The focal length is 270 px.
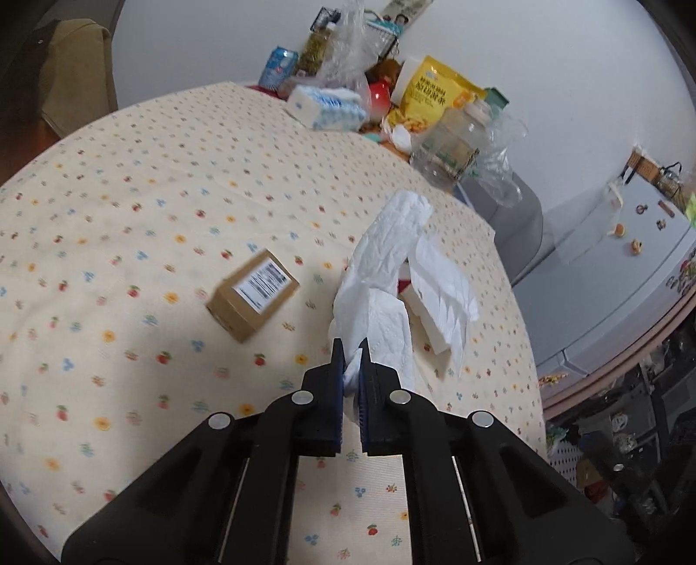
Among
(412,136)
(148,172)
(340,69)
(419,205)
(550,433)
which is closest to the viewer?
(419,205)

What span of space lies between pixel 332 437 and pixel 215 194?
0.713 ft

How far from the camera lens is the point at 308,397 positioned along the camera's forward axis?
0.077 m

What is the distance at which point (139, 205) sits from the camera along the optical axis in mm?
160

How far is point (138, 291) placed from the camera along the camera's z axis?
0.127 metres

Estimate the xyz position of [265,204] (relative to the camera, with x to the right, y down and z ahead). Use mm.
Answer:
(-76, -69, 233)

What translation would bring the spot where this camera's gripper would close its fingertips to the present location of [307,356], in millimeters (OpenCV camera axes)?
(-25, 14, 33)

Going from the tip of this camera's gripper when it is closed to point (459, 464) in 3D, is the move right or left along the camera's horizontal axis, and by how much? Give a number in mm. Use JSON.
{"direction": "right", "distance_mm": 34}

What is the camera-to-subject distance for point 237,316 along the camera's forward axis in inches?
5.15

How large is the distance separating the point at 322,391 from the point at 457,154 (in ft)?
1.830

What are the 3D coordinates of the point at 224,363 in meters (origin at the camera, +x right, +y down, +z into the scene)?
(-0.069, 0.048, 0.133)

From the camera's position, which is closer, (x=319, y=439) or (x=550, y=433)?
(x=319, y=439)

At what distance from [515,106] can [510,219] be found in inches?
18.33

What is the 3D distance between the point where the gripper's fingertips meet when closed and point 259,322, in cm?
4.8

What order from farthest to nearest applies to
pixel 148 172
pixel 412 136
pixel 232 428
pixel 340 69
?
1. pixel 412 136
2. pixel 340 69
3. pixel 148 172
4. pixel 232 428

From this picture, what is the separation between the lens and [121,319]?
0.365 ft

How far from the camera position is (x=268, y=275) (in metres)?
0.151

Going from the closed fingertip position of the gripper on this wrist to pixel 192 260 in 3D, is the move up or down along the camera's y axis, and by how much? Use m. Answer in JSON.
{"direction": "up", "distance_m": 0.047}

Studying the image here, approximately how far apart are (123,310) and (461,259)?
1.307 ft

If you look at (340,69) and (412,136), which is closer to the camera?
(340,69)

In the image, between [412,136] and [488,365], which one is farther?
[412,136]

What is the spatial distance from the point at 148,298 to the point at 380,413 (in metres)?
0.144

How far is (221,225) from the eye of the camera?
0.192 metres

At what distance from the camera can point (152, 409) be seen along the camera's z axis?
9.6cm

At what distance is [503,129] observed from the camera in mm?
502

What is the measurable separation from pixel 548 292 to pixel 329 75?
1259 mm

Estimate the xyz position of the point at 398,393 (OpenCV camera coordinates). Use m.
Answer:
(0.017, 0.037, 0.081)
